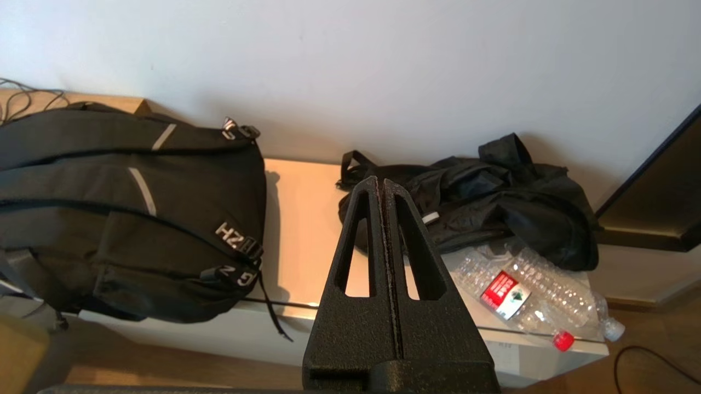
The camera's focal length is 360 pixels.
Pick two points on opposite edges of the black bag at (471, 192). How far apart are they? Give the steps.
Real size ≈ 48.2 cm
Endpoints: (341, 175), (591, 208)
Size in the image = √((591 - 341)² + (208 - 175)²) = 252 px
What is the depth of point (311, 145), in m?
0.796
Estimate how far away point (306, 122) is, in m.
0.739
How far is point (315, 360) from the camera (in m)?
0.069
